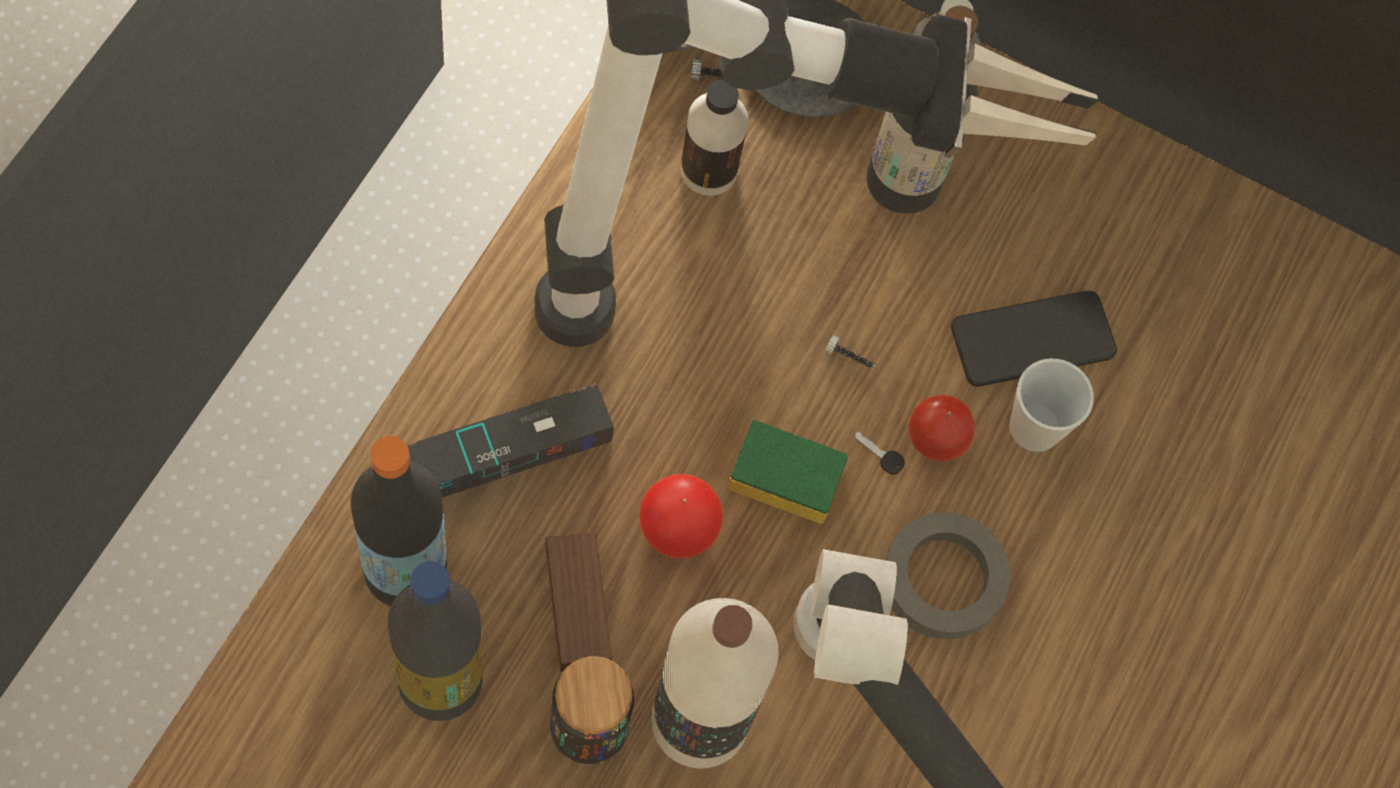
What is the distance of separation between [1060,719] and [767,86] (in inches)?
25.58

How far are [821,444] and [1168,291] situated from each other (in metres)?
0.403

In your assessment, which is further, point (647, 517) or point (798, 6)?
point (798, 6)

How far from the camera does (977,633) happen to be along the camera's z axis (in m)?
2.048

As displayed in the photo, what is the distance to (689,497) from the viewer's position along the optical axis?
6.563 ft

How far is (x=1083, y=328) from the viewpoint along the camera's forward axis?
216.5 cm

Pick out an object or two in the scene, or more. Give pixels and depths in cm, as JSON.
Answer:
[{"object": "phone", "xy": [1032, 336], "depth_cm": 215.8}]

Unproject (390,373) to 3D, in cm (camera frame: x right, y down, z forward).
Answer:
(-39.1, -2.6, 280.3)

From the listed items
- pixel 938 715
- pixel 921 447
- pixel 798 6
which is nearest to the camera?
pixel 938 715

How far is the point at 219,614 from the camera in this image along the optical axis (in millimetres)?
2668

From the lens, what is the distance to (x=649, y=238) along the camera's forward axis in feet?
7.128

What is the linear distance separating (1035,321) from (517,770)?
665mm

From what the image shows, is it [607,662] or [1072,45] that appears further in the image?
[1072,45]

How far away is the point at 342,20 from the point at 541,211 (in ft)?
1.662

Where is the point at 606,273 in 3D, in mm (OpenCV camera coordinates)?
(-84, -108, 1987)

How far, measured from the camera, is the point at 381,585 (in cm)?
196.0

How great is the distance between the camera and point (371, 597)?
2014mm

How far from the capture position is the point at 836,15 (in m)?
2.269
